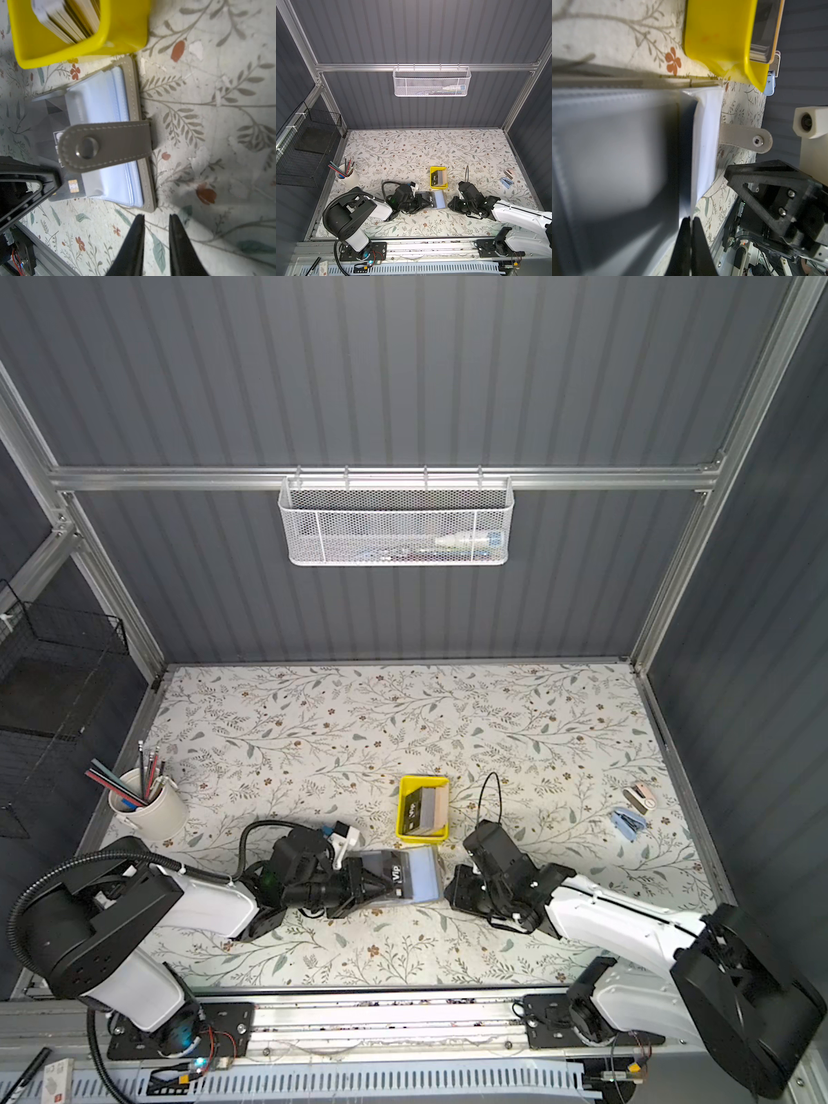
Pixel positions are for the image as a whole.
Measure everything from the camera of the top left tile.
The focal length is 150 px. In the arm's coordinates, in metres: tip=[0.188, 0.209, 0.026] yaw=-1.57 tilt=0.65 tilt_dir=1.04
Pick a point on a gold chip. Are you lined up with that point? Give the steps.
Gold chip: at (73, 186)
Going straight down, the gripper lands at: (169, 207)
Gap right in the picture ≈ -0.088 m
Gap up in the picture ≈ 0.000 m
Picture right, in the arm's axes = (cos(yaw), sin(yaw)) = (cos(-1.57), sin(-1.57)) = (0.001, -1.000)
Picture up, in the arm's axes = (-sin(yaw), cos(yaw)) = (1.000, 0.001)
Move = gap right × picture right + gap up × picture up = -0.088 × (0.001, -1.000) + 0.000 × (1.000, 0.001) = (0.000, 0.088) m
New position = tip + move = (0.188, 0.209) + (0.000, 0.088) = (0.188, 0.297) m
Distance to move = √(0.000² + 0.088²) = 0.088 m
Lined up (within 0.02 m)? 0.088 ≥ 0.02, so no
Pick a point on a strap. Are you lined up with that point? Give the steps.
Strap: at (106, 143)
Going straight down, the gripper lands at: (169, 207)
Gap right in the picture ≈ -0.012 m
Gap up in the picture ≈ 0.049 m
Picture right, in the arm's axes = (cos(yaw), sin(yaw)) = (cos(-1.57), sin(-1.57)) = (0.001, -1.000)
Picture up, in the arm's axes = (-sin(yaw), cos(yaw)) = (1.000, 0.001)
Move = gap right × picture right + gap up × picture up = -0.012 × (0.001, -1.000) + 0.049 × (1.000, 0.001) = (0.049, 0.012) m
New position = tip + move = (0.188, 0.209) + (0.049, 0.012) = (0.237, 0.221) m
Distance to move = √(0.049² + 0.012²) = 0.050 m
Lined up (within 0.02 m)? 0.050 ≥ 0.02, so no
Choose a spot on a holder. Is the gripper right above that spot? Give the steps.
Holder: at (136, 96)
Going straight down, the gripper lands at: (169, 207)
Gap right in the picture ≈ -0.021 m
Gap up in the picture ≈ 0.072 m
Picture right, in the arm's axes = (cos(yaw), sin(yaw)) = (cos(-1.57), sin(-1.57)) = (0.001, -1.000)
Picture up, in the arm's axes = (-sin(yaw), cos(yaw)) = (1.000, 0.001)
Move = gap right × picture right + gap up × picture up = -0.021 × (0.001, -1.000) + 0.072 × (1.000, 0.001) = (0.072, 0.021) m
New position = tip + move = (0.188, 0.209) + (0.072, 0.021) = (0.260, 0.230) m
Distance to move = √(0.072² + 0.021²) = 0.075 m
Lined up (within 0.02 m)? 0.075 ≥ 0.02, so no
